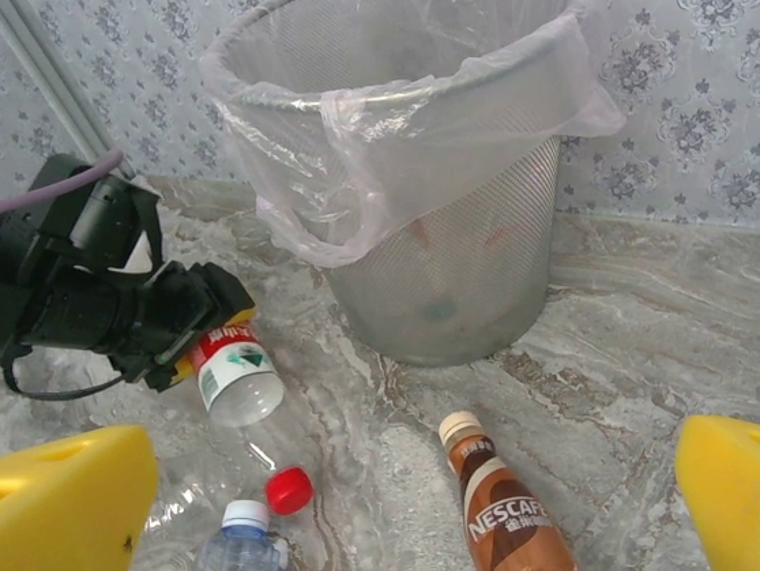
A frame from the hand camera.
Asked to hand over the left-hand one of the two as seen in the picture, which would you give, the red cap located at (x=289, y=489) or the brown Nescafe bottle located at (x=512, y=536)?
the red cap
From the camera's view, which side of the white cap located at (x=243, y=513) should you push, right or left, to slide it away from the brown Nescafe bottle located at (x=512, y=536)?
right
